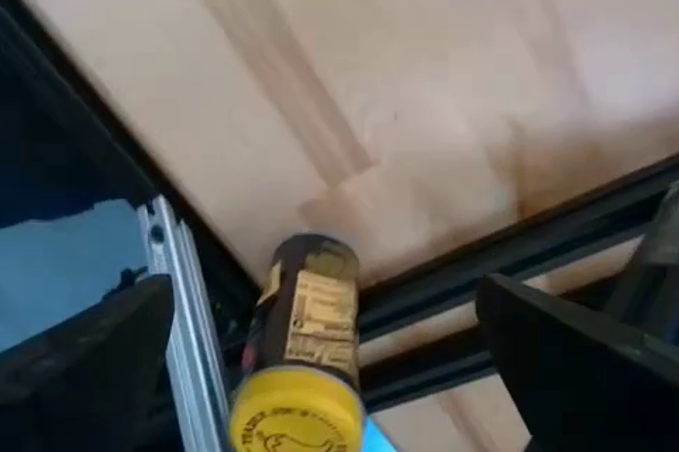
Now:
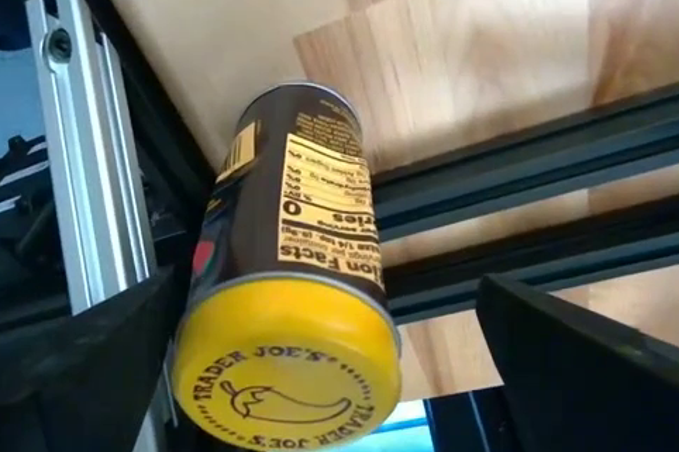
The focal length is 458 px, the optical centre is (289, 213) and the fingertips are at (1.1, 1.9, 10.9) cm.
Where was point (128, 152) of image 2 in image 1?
[201, 292]
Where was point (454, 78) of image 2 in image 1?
[411, 216]
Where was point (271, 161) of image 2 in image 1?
[287, 292]
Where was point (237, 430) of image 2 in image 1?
out of view
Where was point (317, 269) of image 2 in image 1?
[307, 362]
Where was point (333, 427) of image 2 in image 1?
out of view
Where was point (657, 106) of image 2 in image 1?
[565, 216]
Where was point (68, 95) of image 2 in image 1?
[163, 263]
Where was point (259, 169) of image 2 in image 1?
[281, 297]
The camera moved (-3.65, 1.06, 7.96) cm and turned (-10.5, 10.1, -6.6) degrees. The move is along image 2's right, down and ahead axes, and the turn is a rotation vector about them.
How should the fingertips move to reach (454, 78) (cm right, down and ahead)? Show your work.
Match in image 1: (411, 216)
Lens distortion: small
With the camera's turn undone = (411, 216) rotated by (10.5, -10.1, 6.6) degrees = (332, 142)
Parallax in x = 332 - 454 = -122 px
Pixels from centre = 332 - 289 = 43 px
Depth = (focal length × move right - pixels from centre × move ahead) / parallax = (458 × (-3.65) - 43 × 7.96) / (-122) = (-1671.7 - 342.28) / (-122) = -2013.98 / (-122) = 16.5 cm
Right of the camera = (x - centre x) × depth / focal length = (454 - 289) × 16.5 / 458 = 5.9 cm
Down from the camera = (y - centre y) × depth / focal length = (78 - 213) × 16.5 / 458 = -4.9 cm
Offset = (right, down, depth) - fingertips = (5.9, -4.9, 16.5) - (1.1, 1.9, 10.9) = (4.8, -6.8, 5.6) cm
Is that point where the fingertips would close? no
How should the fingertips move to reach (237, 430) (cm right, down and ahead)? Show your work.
Match in image 1: out of view, so can't triangulate
Depth by eye ≈ 10.9 cm
Right of the camera = (x - centre x) × depth / focal length = (237 - 289) × 10.9 / 458 = -1.2 cm
Down from the camera = (y - centre y) × depth / focal length = (430 - 213) × 10.9 / 458 = 5.2 cm
Offset = (right, down, depth) - fingertips = (-1.2, 5.2, 10.9) - (1.1, 1.9, 10.9) = (-2.3, 3.3, 0.0) cm
Is that point where the fingertips would close? no
